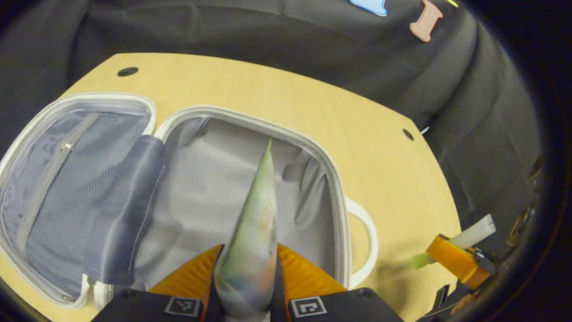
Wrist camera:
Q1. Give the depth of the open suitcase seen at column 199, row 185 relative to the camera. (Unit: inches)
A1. ~10.3 in.

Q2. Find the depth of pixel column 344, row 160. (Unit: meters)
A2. ~0.438 m.

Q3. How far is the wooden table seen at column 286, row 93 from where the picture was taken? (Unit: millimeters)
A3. ~544 mm.

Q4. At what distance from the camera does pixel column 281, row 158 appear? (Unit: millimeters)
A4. ~304 mm.

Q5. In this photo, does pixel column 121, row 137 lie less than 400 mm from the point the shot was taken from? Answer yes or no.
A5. Yes.

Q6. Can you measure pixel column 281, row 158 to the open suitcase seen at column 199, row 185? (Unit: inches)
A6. ~5.2 in.

